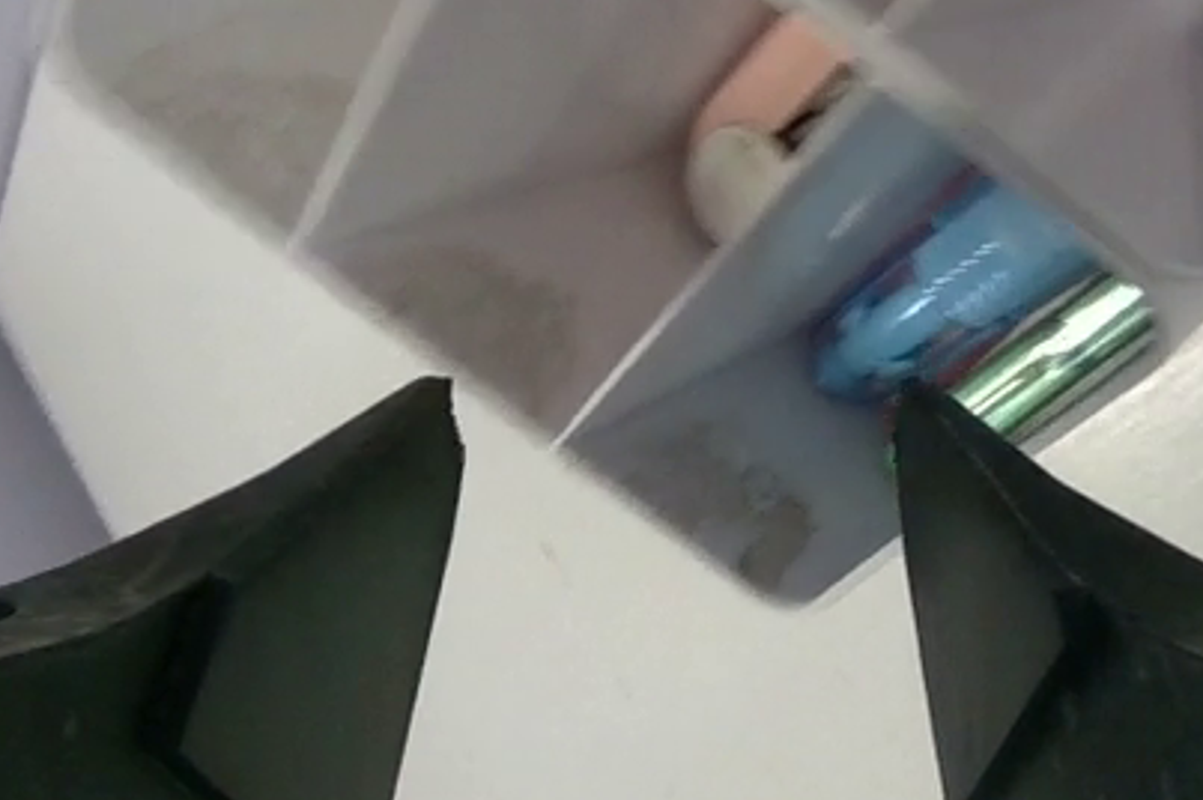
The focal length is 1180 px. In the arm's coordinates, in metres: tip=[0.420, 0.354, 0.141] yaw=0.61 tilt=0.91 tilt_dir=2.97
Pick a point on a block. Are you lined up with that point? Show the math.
Block: at (956, 291)
Where the gripper would land if it went straight down: (1004, 278)
Gap right in the image ≈ -0.010 m
Gap up in the image ≈ -0.004 m
Image right, in the arm's axes = (cos(yaw), sin(yaw)) = (cos(0.61), sin(0.61)) = (0.820, 0.573)
Image up, in the arm's axes = (-sin(yaw), cos(yaw)) = (-0.573, 0.820)
Move = gap right × image right + gap up × image up = -0.010 × (0.820, 0.573) + (-0.004) × (-0.573, 0.820) = (-0.006, -0.009) m
Target = tip + move = (0.420, 0.354) + (-0.006, -0.009) = (0.414, 0.345) m
Distance to move = √((-0.006)² + (-0.009)²) = 0.011 m
Lined up (within 0.02 m)? 0.011 < 0.02, so yes
